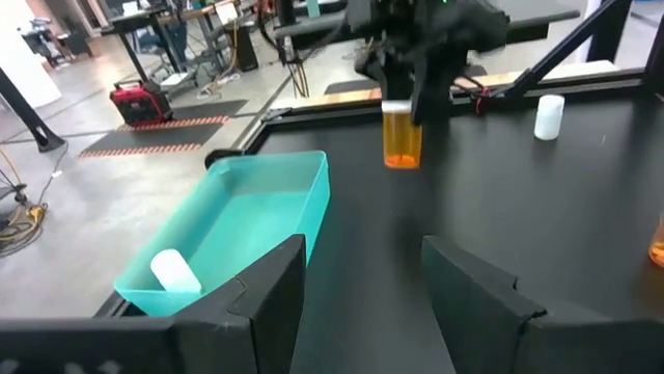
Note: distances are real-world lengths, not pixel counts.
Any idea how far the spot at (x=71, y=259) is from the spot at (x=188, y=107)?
209 cm.
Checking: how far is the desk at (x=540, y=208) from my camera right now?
40 cm.
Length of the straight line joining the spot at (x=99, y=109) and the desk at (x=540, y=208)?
492 cm.
